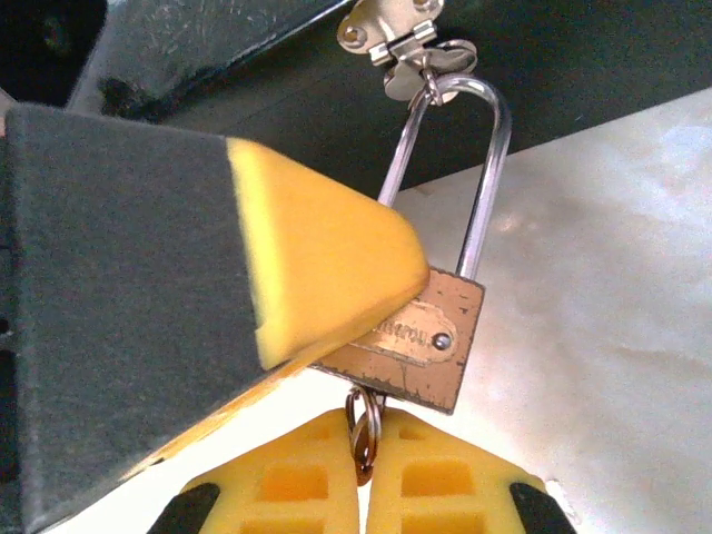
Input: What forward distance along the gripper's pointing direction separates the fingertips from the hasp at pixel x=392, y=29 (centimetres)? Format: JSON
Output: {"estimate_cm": 3.5}
